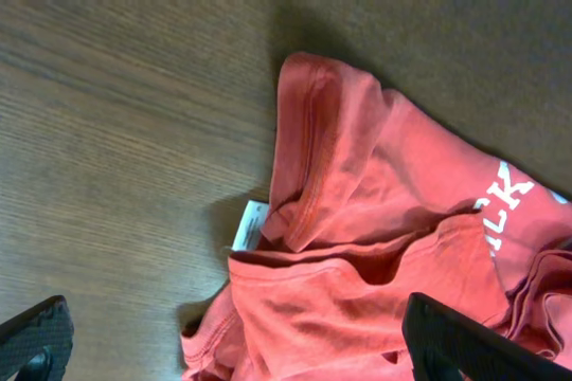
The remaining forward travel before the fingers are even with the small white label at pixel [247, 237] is 4 in.
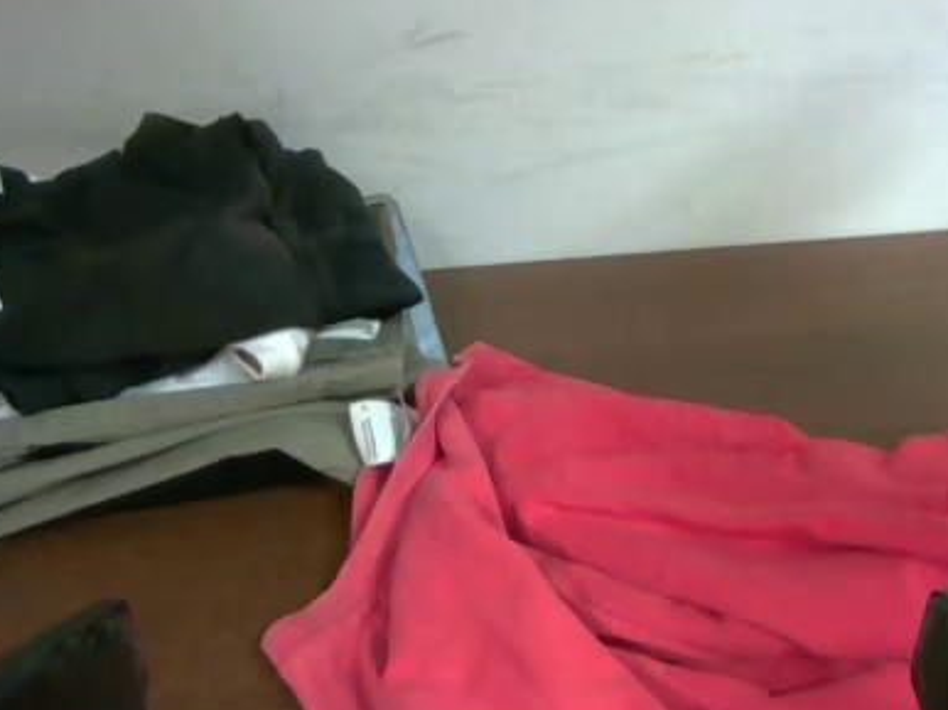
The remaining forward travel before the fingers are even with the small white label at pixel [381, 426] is 10 in.
